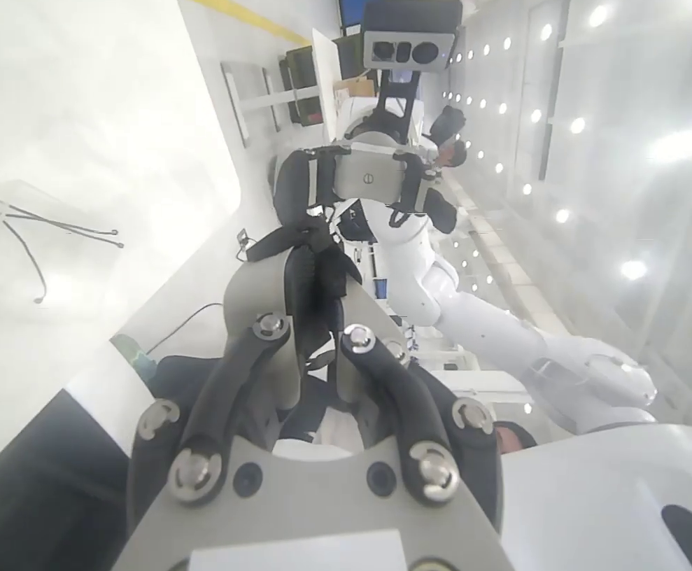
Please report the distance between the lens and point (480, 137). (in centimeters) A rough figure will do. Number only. 634
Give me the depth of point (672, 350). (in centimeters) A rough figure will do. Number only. 405
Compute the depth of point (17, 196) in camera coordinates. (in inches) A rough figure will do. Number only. 9
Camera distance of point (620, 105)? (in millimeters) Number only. 3972
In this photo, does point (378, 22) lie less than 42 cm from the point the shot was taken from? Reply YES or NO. YES
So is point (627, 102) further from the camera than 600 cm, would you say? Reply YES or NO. NO
